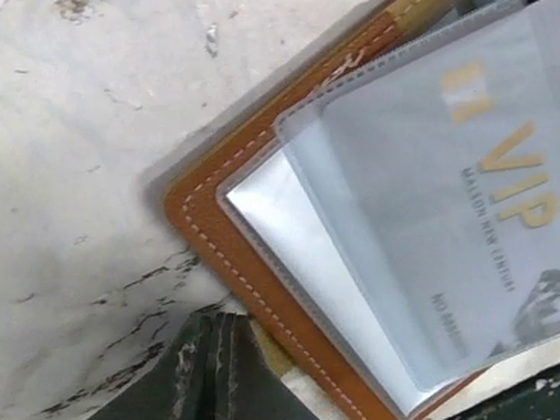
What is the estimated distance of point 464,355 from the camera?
0.166 m

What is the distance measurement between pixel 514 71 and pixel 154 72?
0.067 m

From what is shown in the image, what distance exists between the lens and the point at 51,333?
0.445 feet

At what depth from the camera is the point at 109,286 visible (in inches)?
5.36

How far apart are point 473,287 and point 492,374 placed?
0.192ft

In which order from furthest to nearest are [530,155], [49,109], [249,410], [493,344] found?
[493,344], [530,155], [49,109], [249,410]

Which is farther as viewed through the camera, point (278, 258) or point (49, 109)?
point (278, 258)

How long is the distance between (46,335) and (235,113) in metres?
0.061

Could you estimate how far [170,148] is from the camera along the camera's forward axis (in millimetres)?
128

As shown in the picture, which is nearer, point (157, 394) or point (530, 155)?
point (157, 394)

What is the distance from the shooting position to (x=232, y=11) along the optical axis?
122 millimetres

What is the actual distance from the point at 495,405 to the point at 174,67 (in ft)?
0.495

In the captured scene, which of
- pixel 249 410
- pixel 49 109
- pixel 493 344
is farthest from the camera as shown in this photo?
pixel 493 344

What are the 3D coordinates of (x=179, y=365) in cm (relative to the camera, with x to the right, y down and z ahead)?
(-1.6, 2.5, 10.6)

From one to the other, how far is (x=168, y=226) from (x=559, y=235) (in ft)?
0.283

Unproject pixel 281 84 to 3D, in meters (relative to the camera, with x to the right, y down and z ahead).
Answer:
(0.000, -0.024, 0.132)

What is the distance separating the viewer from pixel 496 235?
0.148m

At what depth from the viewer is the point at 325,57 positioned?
0.132 metres

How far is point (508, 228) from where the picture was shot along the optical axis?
5.79 inches

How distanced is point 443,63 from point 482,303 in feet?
0.201

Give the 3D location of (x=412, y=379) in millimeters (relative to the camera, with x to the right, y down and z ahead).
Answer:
(35, 45, 174)

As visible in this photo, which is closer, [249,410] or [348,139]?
[249,410]

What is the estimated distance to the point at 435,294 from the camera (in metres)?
0.155
